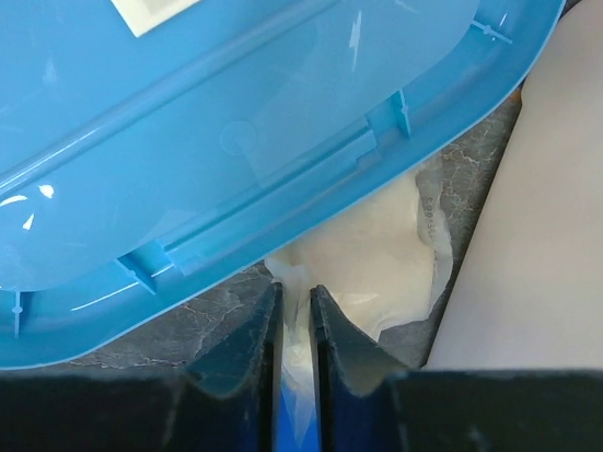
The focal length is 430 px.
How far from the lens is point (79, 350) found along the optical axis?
0.15 meters

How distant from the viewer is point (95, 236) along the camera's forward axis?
140mm

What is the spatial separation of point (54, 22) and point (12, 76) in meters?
0.02

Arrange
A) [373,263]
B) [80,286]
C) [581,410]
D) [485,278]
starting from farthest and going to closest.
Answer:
1. [485,278]
2. [373,263]
3. [80,286]
4. [581,410]

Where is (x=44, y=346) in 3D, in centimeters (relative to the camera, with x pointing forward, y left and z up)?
(14.9, 9.1, -4.2)

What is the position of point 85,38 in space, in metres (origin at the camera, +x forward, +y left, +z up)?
(0.108, 0.054, 0.047)

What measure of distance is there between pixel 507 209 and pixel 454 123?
6.6cm

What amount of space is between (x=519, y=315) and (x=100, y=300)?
0.19 meters

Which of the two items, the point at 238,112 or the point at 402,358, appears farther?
the point at 402,358

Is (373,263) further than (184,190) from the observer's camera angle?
Yes

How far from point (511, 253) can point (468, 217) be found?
0.102ft

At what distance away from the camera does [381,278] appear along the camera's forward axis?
0.577 ft

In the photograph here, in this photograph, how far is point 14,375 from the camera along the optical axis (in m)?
0.03

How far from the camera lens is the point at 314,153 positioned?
0.15 m

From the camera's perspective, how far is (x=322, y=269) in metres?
0.17

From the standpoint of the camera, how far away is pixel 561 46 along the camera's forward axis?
16.6cm

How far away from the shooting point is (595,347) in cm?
16.5

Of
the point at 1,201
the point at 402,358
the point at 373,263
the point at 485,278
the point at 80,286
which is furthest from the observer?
the point at 402,358

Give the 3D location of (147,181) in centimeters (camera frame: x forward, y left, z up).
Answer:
(13.5, 4.9, 1.4)

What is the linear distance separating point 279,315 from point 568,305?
0.420ft

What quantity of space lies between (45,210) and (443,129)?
0.14 m

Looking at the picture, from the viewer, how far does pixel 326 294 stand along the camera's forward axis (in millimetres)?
129
